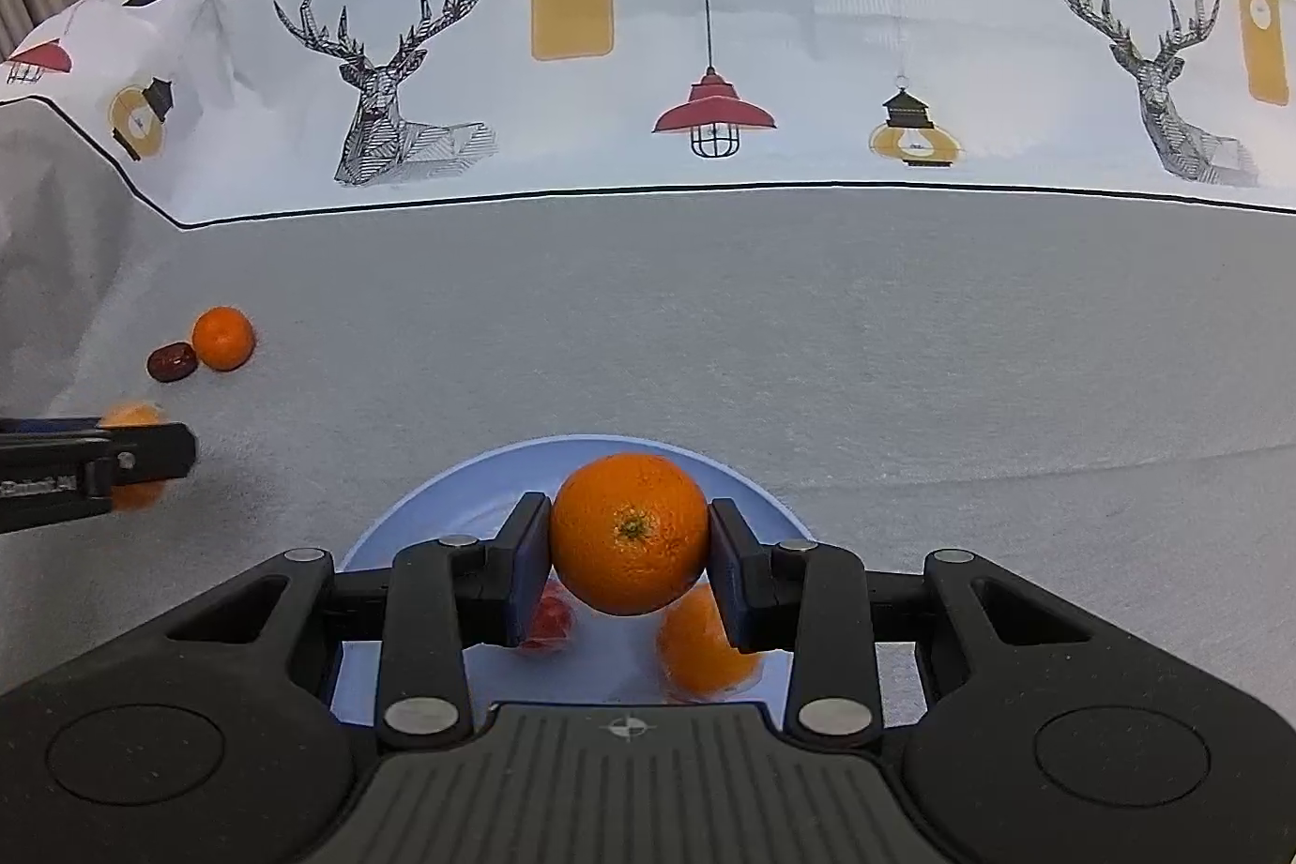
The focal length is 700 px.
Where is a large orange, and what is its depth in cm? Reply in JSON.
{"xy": [628, 534], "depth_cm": 12.9}
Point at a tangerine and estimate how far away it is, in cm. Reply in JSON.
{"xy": [221, 335], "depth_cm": 35.2}
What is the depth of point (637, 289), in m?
0.38
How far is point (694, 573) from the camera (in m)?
0.13
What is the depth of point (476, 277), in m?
0.40
